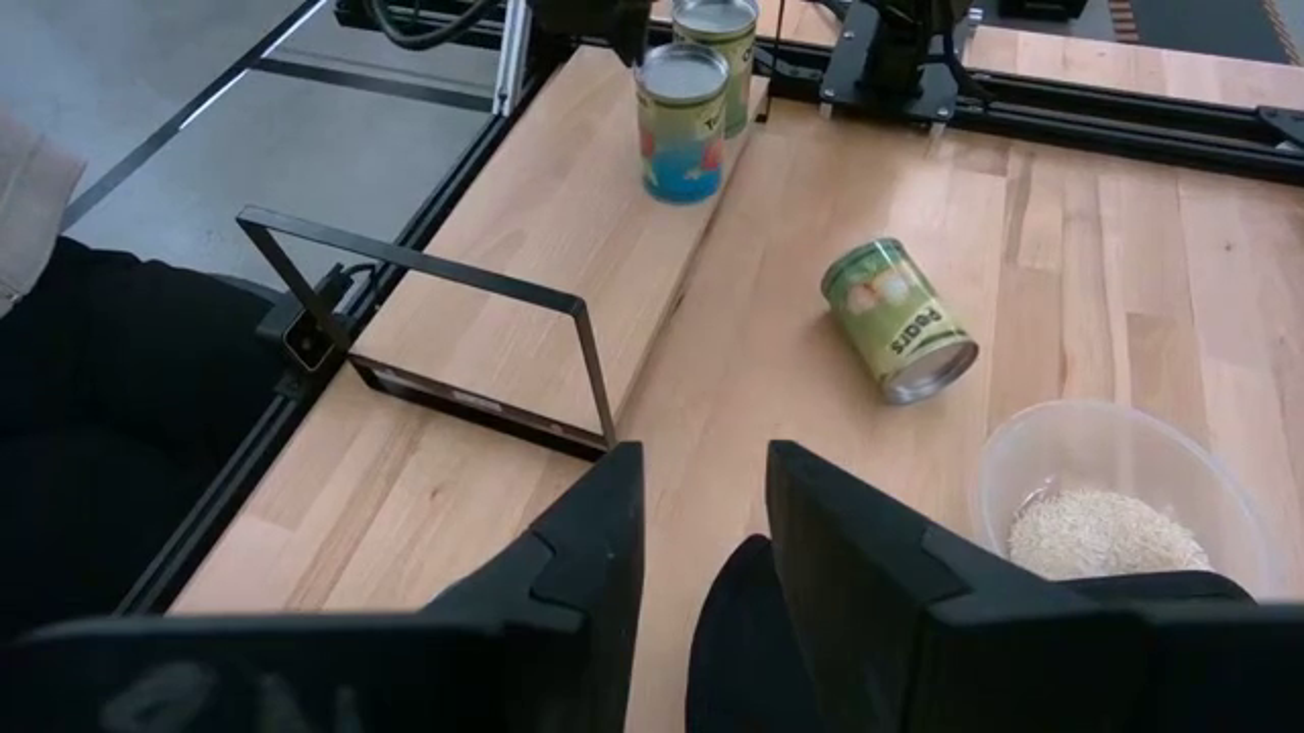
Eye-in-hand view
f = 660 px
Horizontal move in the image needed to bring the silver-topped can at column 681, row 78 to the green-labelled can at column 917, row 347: right.
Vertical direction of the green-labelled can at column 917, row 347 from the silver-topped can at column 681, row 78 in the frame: down
